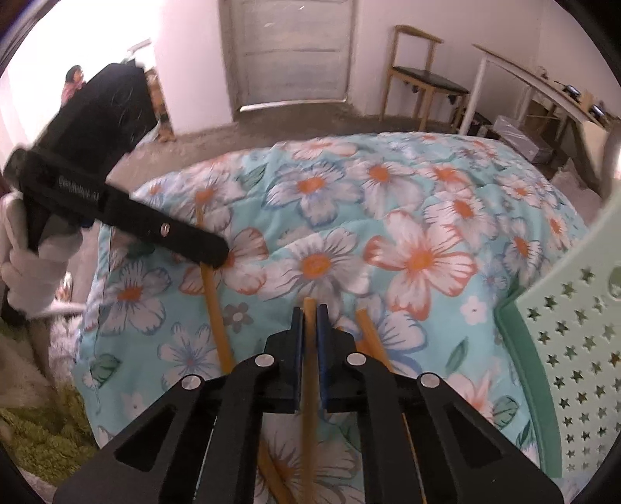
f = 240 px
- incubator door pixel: not in frame
- depth at the spot at x=469, y=358 (millimeters): 103
- the wooden chair depth (from camera) (millimeters): 888
- point-to-point distance the spot at x=448, y=240–the door near x=291, y=50 (millimeters): 1658
